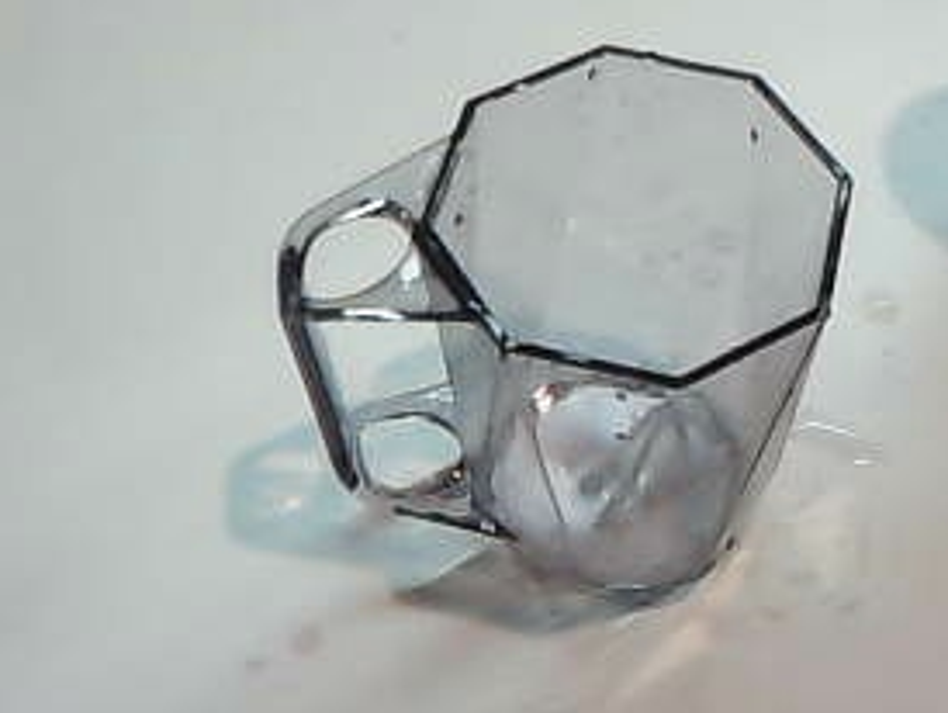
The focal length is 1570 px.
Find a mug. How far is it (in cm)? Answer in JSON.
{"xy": [614, 250], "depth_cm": 35.0}
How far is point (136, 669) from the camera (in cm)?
33.7
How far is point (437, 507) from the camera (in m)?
0.354
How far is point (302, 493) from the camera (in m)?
0.366
